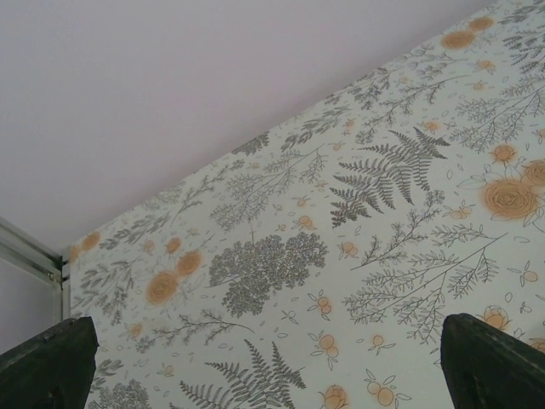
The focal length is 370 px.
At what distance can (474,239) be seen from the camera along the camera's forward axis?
33.1 centimetres

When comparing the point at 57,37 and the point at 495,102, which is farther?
the point at 495,102

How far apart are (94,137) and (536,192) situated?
0.475m

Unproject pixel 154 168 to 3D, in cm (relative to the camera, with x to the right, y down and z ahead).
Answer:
(-16.3, -5.0, 50.3)

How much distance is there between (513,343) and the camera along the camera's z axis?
74mm

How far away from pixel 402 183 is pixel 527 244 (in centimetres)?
12.3

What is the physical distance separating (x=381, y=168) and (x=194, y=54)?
0.252 m

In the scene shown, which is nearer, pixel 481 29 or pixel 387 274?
pixel 387 274

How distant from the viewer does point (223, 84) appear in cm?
46.5

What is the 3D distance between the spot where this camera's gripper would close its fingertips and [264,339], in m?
0.260

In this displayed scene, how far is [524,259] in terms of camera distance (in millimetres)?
308

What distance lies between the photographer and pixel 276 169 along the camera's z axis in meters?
0.466

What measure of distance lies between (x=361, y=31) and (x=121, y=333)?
18.63 inches

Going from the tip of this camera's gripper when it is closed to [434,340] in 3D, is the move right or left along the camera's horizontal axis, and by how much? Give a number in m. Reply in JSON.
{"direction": "right", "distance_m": 0.130}

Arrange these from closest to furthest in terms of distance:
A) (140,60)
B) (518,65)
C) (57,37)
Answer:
1. (57,37)
2. (140,60)
3. (518,65)

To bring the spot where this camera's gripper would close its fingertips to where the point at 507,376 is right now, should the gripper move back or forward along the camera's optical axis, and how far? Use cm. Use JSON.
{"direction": "back", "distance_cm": 2.5}

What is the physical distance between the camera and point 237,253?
40.7 cm

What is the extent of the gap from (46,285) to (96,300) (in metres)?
0.125

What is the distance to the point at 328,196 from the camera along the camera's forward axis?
1.356ft

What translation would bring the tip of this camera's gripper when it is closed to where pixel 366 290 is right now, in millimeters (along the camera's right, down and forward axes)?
(86, 44, 240)

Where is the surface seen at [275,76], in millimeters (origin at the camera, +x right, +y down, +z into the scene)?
(4, -168, 484)

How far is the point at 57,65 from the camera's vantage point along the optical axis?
0.378 m

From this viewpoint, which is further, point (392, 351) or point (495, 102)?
point (495, 102)

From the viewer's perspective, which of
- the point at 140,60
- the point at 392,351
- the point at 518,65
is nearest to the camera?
the point at 392,351

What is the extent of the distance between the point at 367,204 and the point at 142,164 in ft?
0.976

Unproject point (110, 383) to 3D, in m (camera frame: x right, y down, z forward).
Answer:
(-0.163, 0.179, 0.363)

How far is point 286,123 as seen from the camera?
1.674 feet
